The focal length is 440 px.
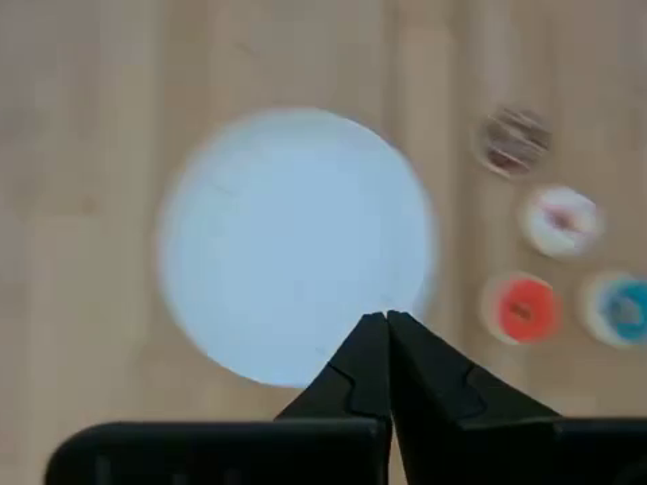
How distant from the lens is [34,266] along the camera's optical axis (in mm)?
346

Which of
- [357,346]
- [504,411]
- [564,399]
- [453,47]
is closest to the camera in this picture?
[504,411]

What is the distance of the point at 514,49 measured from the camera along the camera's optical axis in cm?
32.3

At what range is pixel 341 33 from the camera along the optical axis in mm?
336

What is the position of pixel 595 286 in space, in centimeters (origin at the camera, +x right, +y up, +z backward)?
(19.4, -3.1, -30.2)

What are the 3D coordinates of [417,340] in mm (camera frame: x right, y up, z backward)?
(19, -19, -86)

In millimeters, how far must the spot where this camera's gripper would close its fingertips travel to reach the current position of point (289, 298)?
217

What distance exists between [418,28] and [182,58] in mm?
185

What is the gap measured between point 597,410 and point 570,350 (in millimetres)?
45

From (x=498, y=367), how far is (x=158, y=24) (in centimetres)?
37.0

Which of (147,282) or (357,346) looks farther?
(147,282)

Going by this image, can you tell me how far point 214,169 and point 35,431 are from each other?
0.242m

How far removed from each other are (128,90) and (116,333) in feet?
0.622

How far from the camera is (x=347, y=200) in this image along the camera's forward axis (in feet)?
1.060

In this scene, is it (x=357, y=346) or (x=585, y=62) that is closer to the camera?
(x=357, y=346)

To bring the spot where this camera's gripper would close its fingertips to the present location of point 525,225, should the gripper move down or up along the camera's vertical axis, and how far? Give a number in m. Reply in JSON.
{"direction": "up", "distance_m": 0.032}

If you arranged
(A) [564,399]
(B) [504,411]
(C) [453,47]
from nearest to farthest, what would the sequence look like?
(B) [504,411]
(A) [564,399]
(C) [453,47]

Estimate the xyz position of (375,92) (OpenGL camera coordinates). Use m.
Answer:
(0.040, 0.114, -0.330)

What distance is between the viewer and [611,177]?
309 millimetres

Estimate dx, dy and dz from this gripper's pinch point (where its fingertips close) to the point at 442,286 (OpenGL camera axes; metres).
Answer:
(0.073, -0.012, -0.205)

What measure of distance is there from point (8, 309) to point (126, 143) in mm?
158

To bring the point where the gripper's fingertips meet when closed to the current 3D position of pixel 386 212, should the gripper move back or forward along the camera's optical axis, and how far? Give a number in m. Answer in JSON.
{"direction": "forward", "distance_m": 0.205}

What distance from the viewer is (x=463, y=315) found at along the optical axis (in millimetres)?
312

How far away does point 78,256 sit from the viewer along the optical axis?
13.50 inches

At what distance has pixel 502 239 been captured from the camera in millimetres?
313

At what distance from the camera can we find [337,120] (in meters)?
0.323

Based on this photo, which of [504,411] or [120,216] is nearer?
[504,411]
